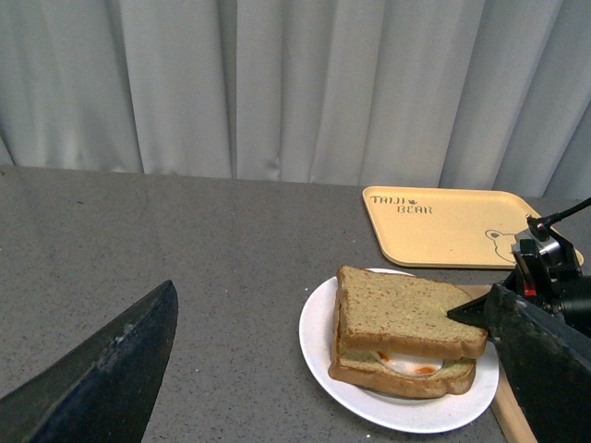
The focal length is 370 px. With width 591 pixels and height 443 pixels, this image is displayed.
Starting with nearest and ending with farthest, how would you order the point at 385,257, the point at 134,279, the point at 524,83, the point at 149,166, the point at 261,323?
the point at 261,323
the point at 134,279
the point at 385,257
the point at 524,83
the point at 149,166

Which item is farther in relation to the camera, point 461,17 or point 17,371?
point 461,17

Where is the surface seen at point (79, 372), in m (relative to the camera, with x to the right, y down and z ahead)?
(-0.039, 0.026, 0.065)

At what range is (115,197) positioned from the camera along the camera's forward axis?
0.665m

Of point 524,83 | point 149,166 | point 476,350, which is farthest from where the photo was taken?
point 149,166

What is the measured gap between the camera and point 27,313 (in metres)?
0.422

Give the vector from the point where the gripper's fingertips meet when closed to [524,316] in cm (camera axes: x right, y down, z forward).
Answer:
(4.4, -0.1, -1.7)

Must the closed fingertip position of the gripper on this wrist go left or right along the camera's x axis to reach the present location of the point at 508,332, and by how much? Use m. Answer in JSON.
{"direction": "right", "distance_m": 0.044}

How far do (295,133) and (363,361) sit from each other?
46.6cm

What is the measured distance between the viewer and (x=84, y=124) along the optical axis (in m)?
0.684

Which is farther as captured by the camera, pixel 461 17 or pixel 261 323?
pixel 461 17

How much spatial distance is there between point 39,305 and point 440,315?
453 millimetres

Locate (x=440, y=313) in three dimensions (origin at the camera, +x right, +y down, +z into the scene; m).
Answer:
(0.147, 0.087, 0.369)

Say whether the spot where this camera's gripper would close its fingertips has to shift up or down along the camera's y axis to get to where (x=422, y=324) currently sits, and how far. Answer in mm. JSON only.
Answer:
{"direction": "down", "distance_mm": 71}

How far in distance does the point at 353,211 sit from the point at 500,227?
0.258 m

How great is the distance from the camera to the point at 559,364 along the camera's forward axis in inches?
2.95

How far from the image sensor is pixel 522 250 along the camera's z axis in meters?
0.312

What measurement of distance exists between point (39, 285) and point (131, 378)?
1.585 feet

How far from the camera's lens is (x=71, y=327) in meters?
0.408

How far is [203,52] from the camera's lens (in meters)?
0.610

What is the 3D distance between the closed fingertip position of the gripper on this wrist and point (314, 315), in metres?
0.316

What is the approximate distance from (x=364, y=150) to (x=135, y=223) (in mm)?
431

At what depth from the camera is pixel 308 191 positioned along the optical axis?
2.368 feet

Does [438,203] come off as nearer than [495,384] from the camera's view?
No

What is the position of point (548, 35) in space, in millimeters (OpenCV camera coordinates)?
(412, -311, 593)

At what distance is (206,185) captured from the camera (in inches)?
28.28

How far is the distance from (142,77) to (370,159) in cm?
43.9
